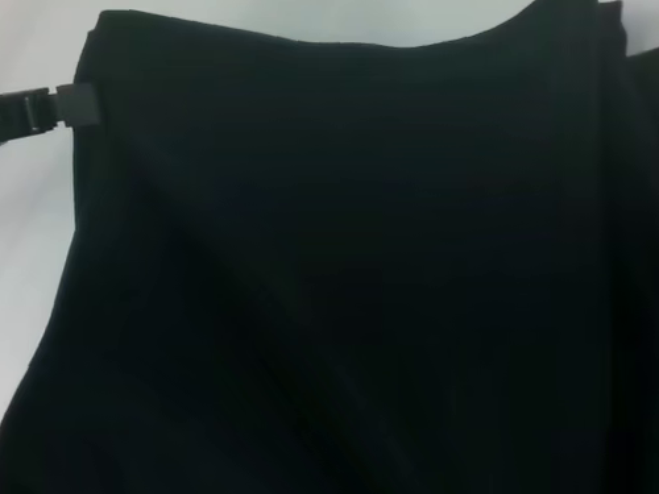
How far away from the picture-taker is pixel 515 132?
303 mm

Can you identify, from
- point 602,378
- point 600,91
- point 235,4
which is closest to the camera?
point 602,378

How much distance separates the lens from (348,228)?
324 mm

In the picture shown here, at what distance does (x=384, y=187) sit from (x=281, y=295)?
60 mm

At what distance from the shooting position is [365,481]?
0.880 feet

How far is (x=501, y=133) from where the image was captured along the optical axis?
0.306 metres

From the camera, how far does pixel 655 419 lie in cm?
23.2

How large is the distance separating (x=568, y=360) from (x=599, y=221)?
0.049 m

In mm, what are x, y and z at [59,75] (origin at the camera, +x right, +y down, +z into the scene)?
(-189, -120, 556)

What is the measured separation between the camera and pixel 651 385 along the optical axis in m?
0.237

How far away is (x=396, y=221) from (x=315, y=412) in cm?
8.0

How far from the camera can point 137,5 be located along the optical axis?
1.769 ft

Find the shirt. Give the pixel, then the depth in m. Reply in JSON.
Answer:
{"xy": [377, 294], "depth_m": 0.303}

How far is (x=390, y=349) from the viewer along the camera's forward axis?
289 mm

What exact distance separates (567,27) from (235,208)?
154 millimetres

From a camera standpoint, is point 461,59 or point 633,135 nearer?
point 633,135

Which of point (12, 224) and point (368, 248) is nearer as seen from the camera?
point (368, 248)

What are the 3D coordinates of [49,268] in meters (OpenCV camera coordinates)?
(-0.157, 0.012, 0.446)
